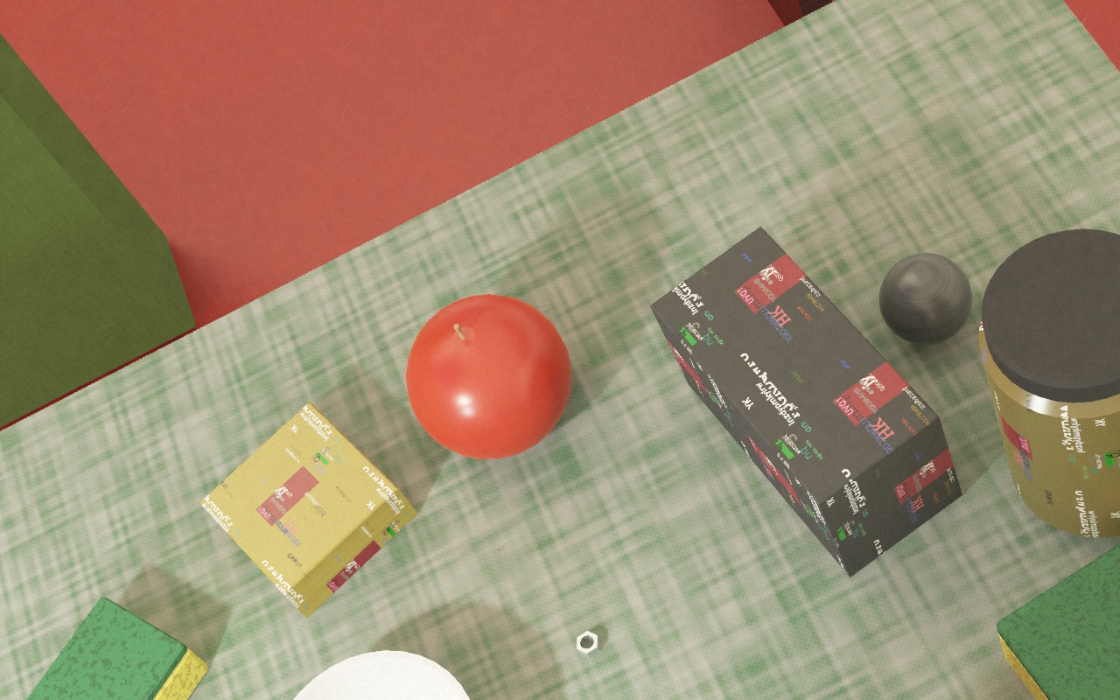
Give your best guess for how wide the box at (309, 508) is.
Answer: 73 millimeters
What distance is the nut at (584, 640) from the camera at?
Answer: About 924 millimeters from the camera.
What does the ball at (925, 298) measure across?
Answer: That'd be about 42 millimeters.
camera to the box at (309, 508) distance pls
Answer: Somewhere near 975 millimeters.
